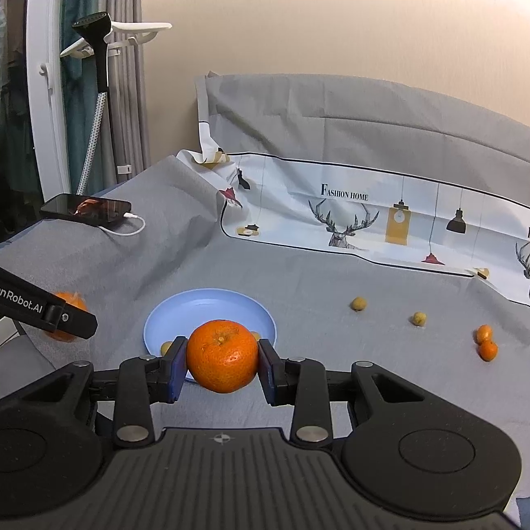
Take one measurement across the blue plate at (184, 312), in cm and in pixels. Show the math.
Actual size: about 19.6 cm
Opposite edges: (144, 325), (270, 314)
Size in pixels = sqrt((270 - 144)^2 + (325 - 314)^2) = 126 px
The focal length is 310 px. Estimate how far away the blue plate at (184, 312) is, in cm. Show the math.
Depth = focal length * actual size / size in pixels = 310 * 19.6 / 126 = 48.2 cm
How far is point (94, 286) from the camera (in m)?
0.420
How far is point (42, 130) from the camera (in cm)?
93.3
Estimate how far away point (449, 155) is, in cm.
55.9
